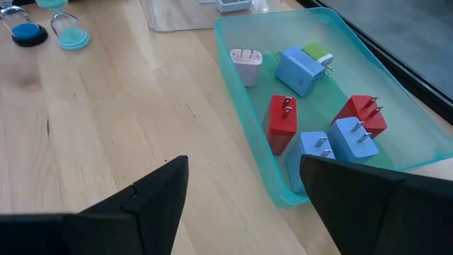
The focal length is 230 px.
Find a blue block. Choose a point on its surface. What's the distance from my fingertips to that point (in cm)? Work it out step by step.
Where the fingertips would meet: at (248, 166), depth ≈ 10.9 cm
Blue block: at (299, 71), depth ≈ 30.7 cm
Ahead = object depth − fingertip depth = 30.7 − 10.9 = 19.8 cm
Right of the fingertips ≈ 8.8 cm
Down from the fingertips ≈ -9.3 cm
Total distance = √(ahead² + right² + down²) = √(19.8² + 8.8² + (-9.3)²) = 23.6 cm
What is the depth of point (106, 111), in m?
0.298
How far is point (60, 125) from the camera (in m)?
0.282
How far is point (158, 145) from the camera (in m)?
0.277
